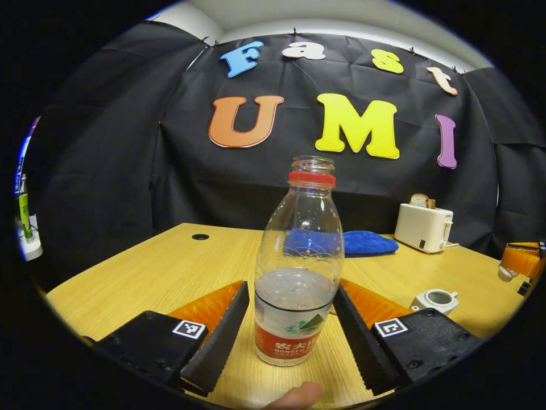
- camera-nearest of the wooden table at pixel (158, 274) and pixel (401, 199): wooden table at pixel (158, 274)
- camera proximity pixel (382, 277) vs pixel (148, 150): pixel (382, 277)
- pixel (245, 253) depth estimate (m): 0.433
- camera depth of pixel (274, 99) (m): 0.637
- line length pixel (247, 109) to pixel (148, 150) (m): 0.459
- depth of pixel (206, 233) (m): 0.578
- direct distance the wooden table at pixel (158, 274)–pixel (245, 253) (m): 0.222
